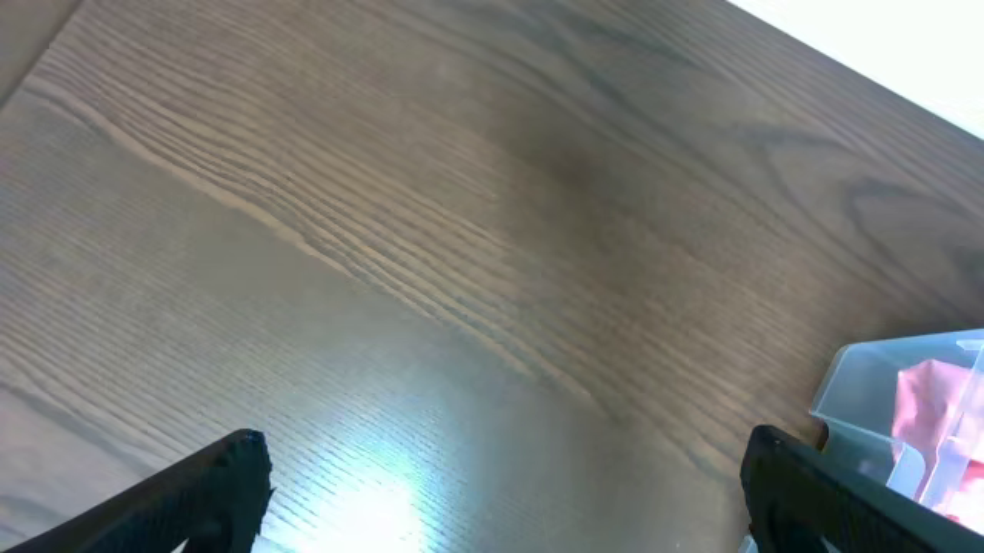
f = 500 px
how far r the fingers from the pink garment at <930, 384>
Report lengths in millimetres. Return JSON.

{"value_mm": 372}

